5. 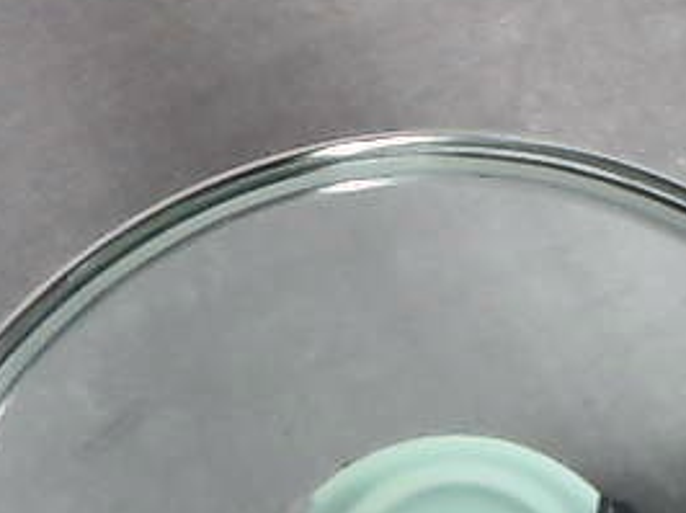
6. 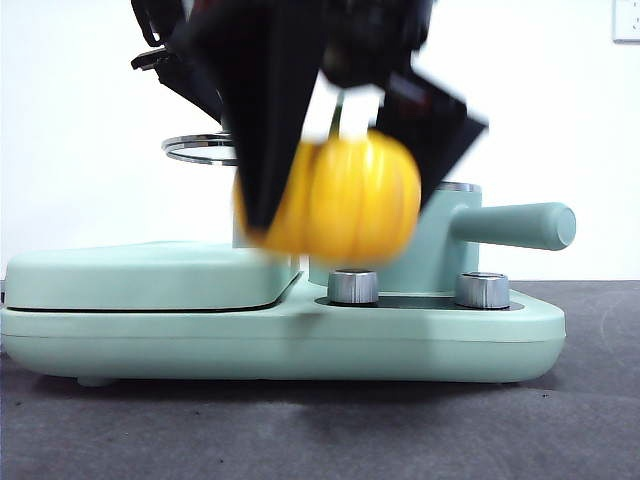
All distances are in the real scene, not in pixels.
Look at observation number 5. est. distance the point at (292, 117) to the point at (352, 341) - 10 cm.
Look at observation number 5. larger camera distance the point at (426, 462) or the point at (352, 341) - The point at (352, 341).
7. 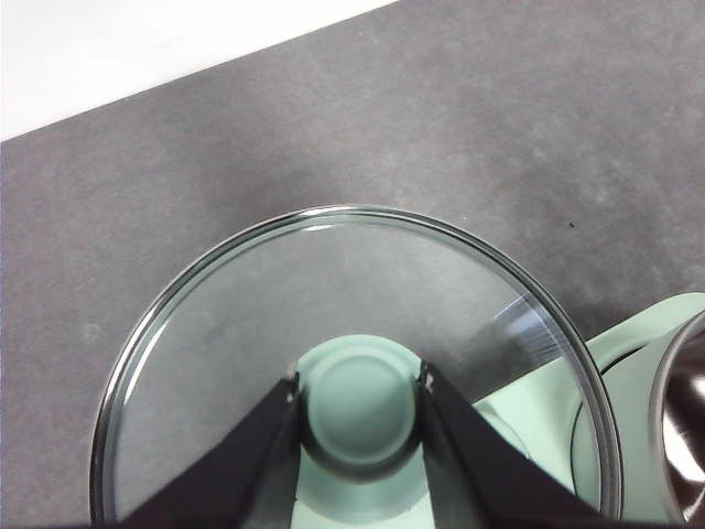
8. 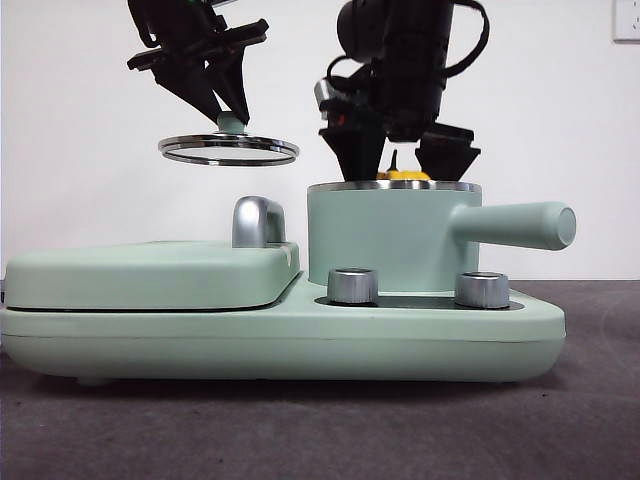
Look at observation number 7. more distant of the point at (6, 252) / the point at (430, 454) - The point at (6, 252).
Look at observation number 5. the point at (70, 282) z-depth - 16 cm.
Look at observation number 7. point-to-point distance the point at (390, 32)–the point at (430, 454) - 48 cm.
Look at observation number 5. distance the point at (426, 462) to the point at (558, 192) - 7 cm.
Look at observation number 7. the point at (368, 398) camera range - 11 cm.
